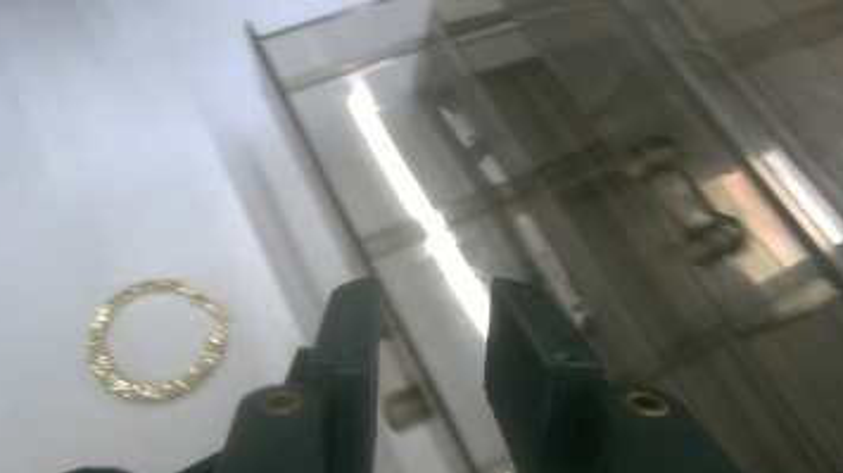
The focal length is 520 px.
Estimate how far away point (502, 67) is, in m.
0.18
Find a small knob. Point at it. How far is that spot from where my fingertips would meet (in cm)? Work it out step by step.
Where the fingertips would meet: pixel (429, 315), depth ~ 11.2 cm
Small knob: pixel (404, 405), depth ~ 13.7 cm
Ahead = object depth - fingertip depth = 13.7 - 11.2 = 2.5 cm
Right of the fingertips ~ -0.4 cm
Down from the fingertips ~ 2.5 cm
Total distance = sqrt(ahead**2 + right**2 + down**2) = sqrt(2.5**2 + (-0.4)**2 + 2.5**2) = 3.6 cm
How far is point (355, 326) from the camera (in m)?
0.08
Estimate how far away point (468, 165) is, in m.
0.22
